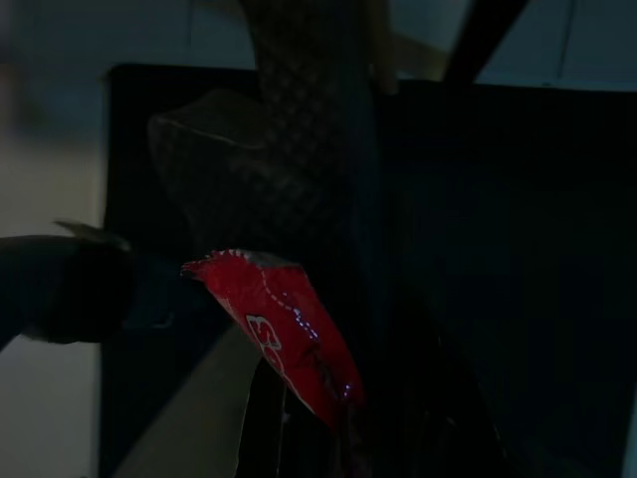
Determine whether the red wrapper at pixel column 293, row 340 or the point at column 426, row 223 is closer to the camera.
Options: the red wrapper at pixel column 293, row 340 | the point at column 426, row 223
the red wrapper at pixel column 293, row 340
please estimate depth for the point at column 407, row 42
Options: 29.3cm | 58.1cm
58.1cm
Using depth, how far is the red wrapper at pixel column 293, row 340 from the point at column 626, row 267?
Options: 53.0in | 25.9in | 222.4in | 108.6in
25.9in
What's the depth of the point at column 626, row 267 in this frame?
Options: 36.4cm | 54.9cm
54.9cm
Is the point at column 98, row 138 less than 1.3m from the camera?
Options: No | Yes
Yes
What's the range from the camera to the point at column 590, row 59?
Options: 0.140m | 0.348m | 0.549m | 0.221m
0.549m
